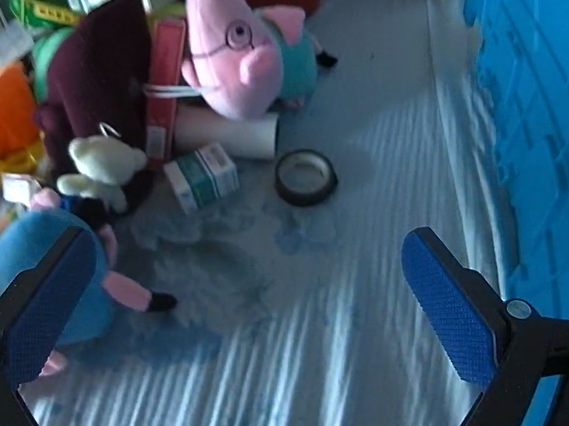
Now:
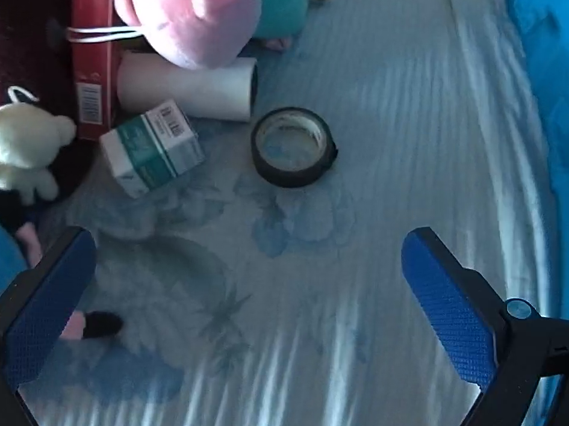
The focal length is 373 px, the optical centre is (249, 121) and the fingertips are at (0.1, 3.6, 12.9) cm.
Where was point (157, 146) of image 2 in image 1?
[207, 173]
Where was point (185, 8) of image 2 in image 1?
[234, 77]
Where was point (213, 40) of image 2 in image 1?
[251, 100]
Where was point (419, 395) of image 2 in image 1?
[403, 357]
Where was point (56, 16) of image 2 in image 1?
[135, 75]
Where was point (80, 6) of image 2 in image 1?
[156, 70]
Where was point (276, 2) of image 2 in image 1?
[294, 72]
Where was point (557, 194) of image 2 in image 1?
[514, 210]
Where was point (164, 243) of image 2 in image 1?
[209, 246]
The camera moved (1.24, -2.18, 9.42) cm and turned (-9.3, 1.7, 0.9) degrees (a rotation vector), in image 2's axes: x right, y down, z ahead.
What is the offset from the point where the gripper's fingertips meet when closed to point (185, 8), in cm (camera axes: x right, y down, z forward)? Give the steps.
In image 1: (234, 77)
Lens distortion: small
Without the rotation = (234, 77) rotated by (9.3, -1.7, -0.9) degrees = (221, 14)
Parallax in x = 221 - 185 = 36 px
Pixels from centre = 221 - 249 = -28 px
Depth = (focal length * move right - pixels from centre * move ahead) / parallax = (373 * 1.24 - (-28) * 9.42) / 36 = (462.52 - (-263.76)) / 36 = 726.28 / 36 = 20.2 cm
Right of the camera ≈ -3.6 cm
Down from the camera ≈ -6.4 cm
Offset = (right, down, depth) - fingertips = (-3.6, -6.4, 20.2) - (0.1, 3.6, 12.9) = (-3.7, -10.0, 7.3) cm
Would the fingertips close on that exact spot? no
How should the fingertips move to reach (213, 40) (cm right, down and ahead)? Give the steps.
In image 1: (251, 100)
Lens distortion: small
Without the rotation = (251, 100) rotated by (9.3, -1.7, -0.9) degrees = (239, 38)
Parallax in x = 239 - 213 = 26 px
Pixels from centre = 239 - 249 = -10 px
Depth = (focal length * move right - pixels from centre * move ahead) / parallax = (373 * 1.24 - (-10) * 9.42) / 26 = (462.52 - (-94.2)) / 26 = 556.72 / 26 = 21.4 cm
Right of the camera ≈ -2.1 cm
Down from the camera ≈ -4.8 cm
Offset = (right, down, depth) - fingertips = (-2.1, -4.8, 21.4) - (0.1, 3.6, 12.9) = (-2.2, -8.4, 8.5) cm
Would the fingertips close on that exact spot? no
